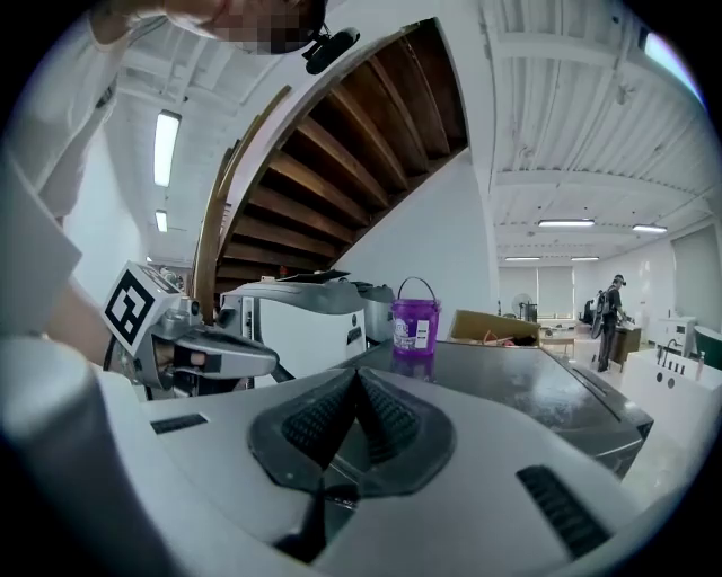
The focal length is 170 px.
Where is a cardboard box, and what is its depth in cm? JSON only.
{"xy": [469, 327], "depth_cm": 93.7}
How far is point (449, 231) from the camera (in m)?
1.47
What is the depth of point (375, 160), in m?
1.19
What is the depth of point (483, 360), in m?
0.42
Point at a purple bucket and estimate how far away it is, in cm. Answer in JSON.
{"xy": [414, 316], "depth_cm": 48.4}
